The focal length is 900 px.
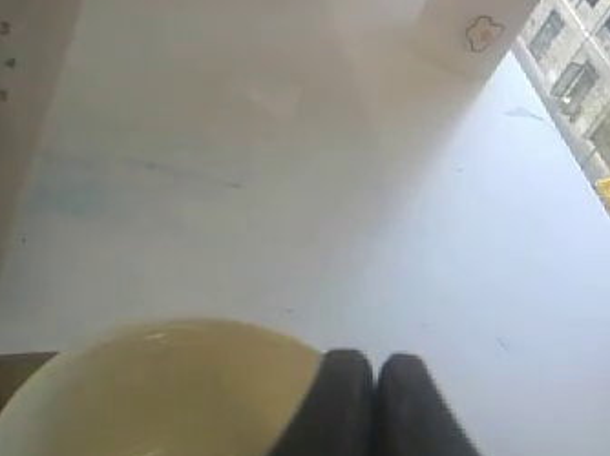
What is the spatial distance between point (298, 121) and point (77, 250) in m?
0.154

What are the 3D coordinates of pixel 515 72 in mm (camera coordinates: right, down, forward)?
(141, -104, 589)

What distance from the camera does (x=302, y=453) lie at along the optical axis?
0.090 m

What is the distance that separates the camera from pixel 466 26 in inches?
22.25

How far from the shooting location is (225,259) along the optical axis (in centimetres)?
37.7

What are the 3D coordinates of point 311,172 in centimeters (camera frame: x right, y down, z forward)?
(0.3, -2.7, 43.9)

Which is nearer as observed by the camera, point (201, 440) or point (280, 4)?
point (201, 440)

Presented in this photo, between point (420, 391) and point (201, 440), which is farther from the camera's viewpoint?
point (201, 440)

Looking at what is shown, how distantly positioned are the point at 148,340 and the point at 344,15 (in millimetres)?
362

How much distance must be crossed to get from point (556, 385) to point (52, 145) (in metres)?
0.239

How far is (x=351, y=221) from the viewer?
41.9cm

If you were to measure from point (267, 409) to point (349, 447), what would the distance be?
0.658ft

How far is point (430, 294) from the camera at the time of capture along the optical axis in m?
0.397

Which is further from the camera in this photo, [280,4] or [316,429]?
[280,4]

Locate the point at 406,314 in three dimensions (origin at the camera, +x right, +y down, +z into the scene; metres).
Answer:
(0.043, 0.037, 0.382)

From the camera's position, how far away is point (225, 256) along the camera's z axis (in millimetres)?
379

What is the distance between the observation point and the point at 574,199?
48.9cm

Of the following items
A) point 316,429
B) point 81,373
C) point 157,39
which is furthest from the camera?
point 157,39

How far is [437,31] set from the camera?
1.895 ft

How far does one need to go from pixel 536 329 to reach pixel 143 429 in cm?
19.5

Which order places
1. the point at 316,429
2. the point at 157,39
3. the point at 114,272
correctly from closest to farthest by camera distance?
the point at 316,429
the point at 114,272
the point at 157,39

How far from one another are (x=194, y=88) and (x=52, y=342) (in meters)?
0.183

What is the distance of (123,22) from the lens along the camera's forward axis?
49.2 cm
